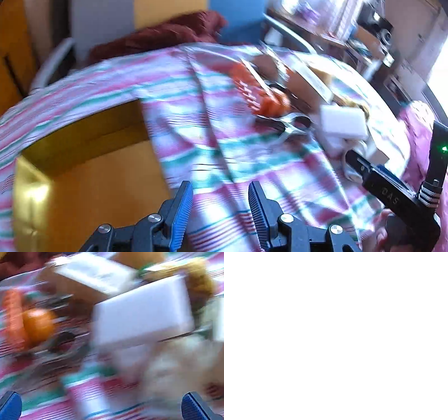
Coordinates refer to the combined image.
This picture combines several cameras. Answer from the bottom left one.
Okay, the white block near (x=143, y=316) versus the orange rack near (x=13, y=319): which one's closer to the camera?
white block
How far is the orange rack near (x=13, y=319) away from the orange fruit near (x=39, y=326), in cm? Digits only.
4.0
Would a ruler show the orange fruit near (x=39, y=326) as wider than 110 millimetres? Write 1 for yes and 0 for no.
0
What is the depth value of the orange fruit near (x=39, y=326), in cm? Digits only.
23.6
